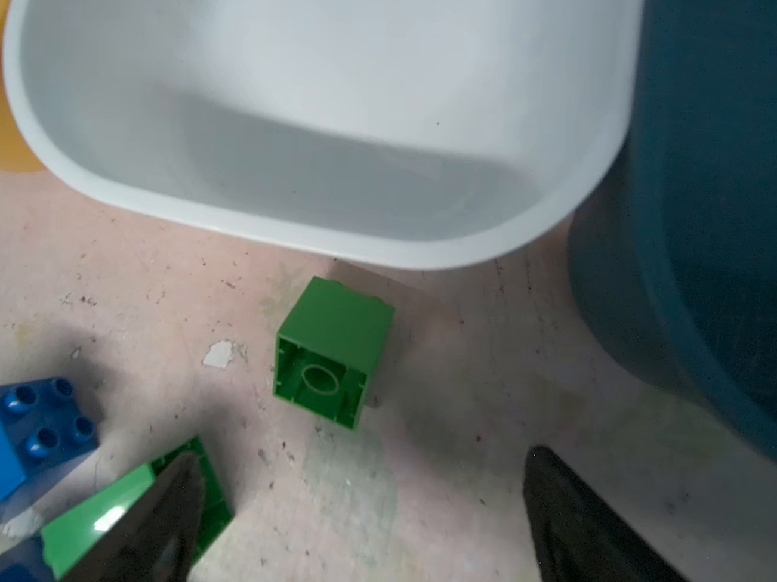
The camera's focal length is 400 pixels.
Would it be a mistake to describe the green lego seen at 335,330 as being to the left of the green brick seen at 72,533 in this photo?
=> yes
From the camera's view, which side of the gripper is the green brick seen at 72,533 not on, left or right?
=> right
